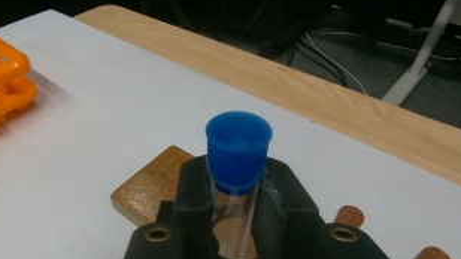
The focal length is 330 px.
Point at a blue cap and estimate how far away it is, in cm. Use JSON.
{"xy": [237, 130], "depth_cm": 7.2}
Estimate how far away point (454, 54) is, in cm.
150.9
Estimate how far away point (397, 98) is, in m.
1.272
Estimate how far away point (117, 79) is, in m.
0.327
